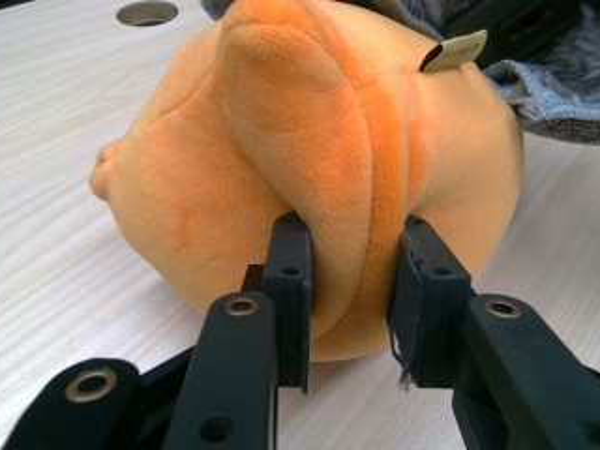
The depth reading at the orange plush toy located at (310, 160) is 86 millimetres.
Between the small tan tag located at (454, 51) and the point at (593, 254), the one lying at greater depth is the point at (593, 254).
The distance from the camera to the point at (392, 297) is 95 millimetres.
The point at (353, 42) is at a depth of 87 millimetres.
